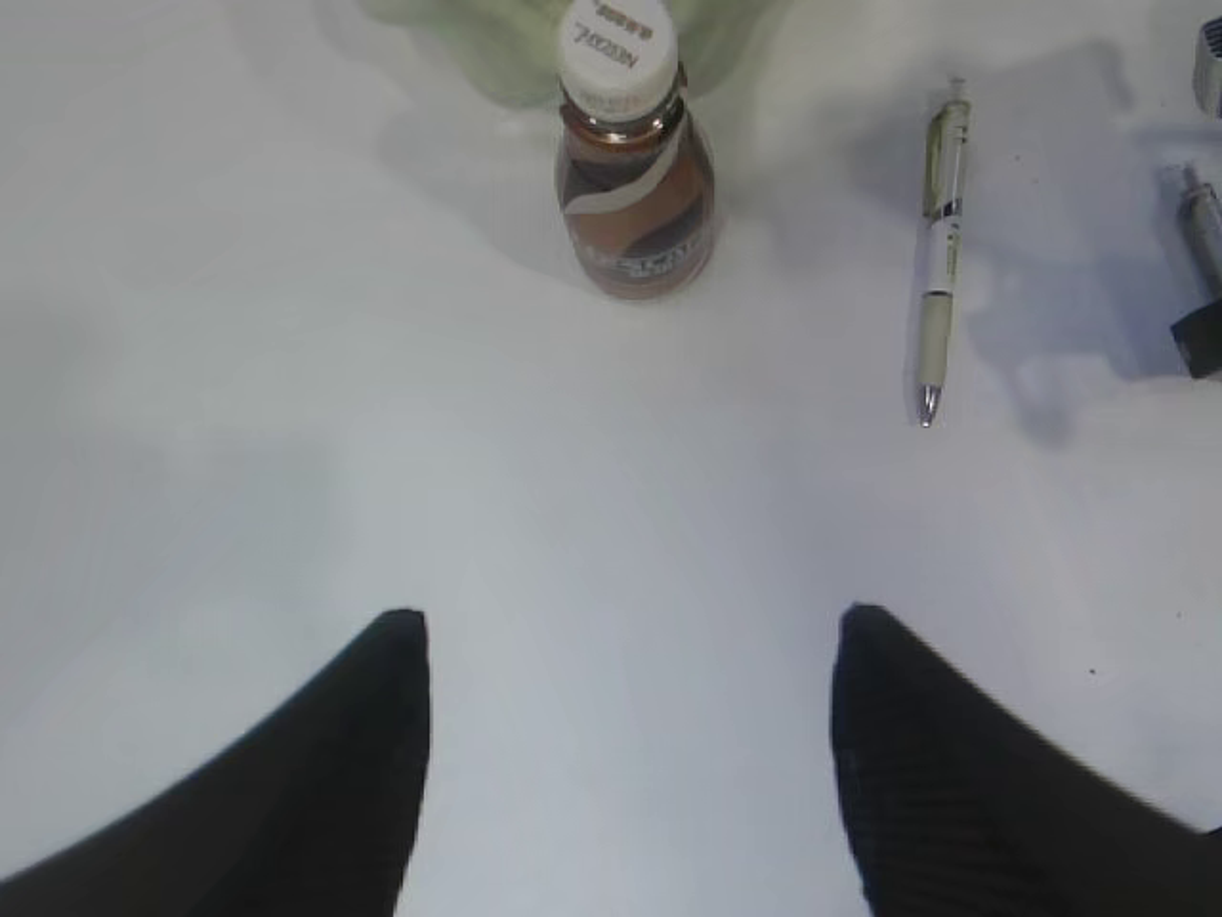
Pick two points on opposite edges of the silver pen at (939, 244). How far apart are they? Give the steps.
True size ≈ 15.2 cm
Opposite edges: (926, 427), (952, 80)
Size in the image = √((952 − 926)² + (427 − 80)²) = 348 px
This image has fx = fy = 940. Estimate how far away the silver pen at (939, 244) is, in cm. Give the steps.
Distance = focal length × true size ÷ size in the image = 940 × 15.2 ÷ 348 = 41.1 cm
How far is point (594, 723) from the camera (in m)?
0.378
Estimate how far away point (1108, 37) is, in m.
0.405
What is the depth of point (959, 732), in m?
0.087
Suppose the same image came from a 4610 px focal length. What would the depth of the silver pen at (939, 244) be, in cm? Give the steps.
Distance = focal length × true size ÷ size in the image = 4610 × 15.2 ÷ 348 = 201.4 cm
